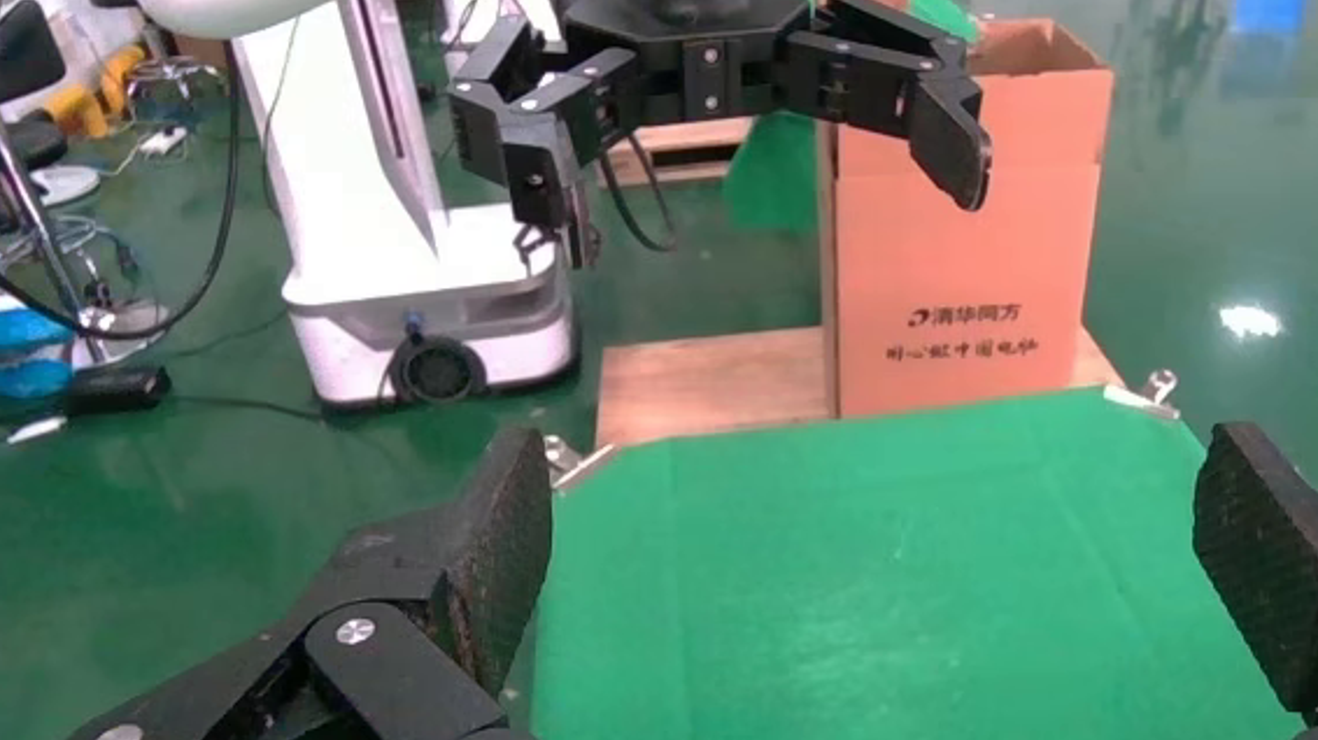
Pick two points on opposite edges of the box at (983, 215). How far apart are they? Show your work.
Physical size ≈ 38.3 cm
Edge pixels: (826, 221), (1094, 212)
Apparent size = √((1094 - 826)² + (221 - 212)²) = 268 px
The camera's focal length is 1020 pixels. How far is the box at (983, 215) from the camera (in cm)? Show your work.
Depth = focal length × physical size / apparent size = 1020 × 38.3 / 268 = 145.8 cm
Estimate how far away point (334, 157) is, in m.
1.91
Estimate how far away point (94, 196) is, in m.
3.11
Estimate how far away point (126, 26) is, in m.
3.80
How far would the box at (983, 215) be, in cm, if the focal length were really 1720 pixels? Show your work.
Depth = focal length × physical size / apparent size = 1720 × 38.3 / 268 = 245.8 cm
